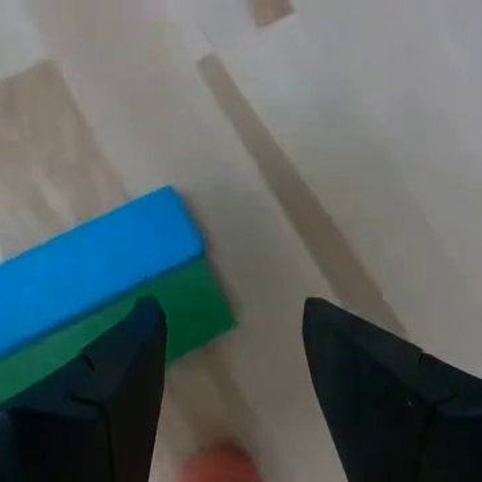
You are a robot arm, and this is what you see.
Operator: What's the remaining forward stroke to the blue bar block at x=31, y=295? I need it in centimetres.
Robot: approximately 1.8 centimetres
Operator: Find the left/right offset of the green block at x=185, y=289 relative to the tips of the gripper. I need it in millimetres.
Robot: 13 millimetres left
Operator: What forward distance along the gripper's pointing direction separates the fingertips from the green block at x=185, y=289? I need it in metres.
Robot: approximately 0.023 metres
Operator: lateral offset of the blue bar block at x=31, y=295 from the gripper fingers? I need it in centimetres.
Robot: 5.8 centimetres left
